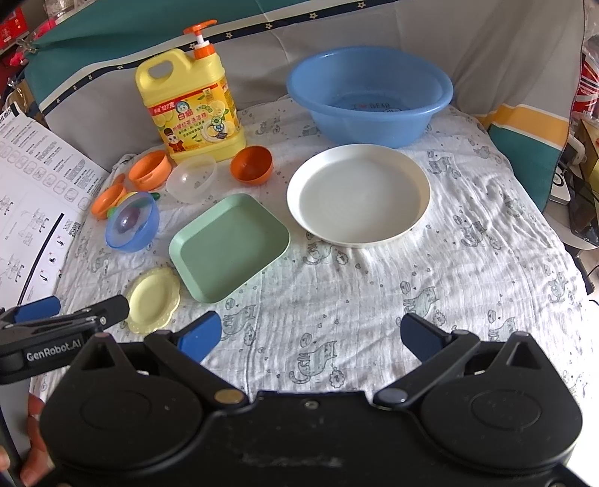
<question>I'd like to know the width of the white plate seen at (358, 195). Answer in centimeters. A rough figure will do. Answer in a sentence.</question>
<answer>From the image, the width of the white plate seen at (358, 195) is estimated at 19 cm.</answer>
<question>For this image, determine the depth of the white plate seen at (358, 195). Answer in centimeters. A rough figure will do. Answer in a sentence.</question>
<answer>The white plate seen at (358, 195) lies at roughly 37 cm from the camera.</answer>
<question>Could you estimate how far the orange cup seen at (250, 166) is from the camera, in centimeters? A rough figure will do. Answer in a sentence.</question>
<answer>The orange cup seen at (250, 166) lies at roughly 42 cm from the camera.</answer>
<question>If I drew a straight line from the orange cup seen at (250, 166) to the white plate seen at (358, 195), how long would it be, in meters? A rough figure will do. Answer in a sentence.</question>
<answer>The orange cup seen at (250, 166) and the white plate seen at (358, 195) sit about 0.18 m from each other.</answer>
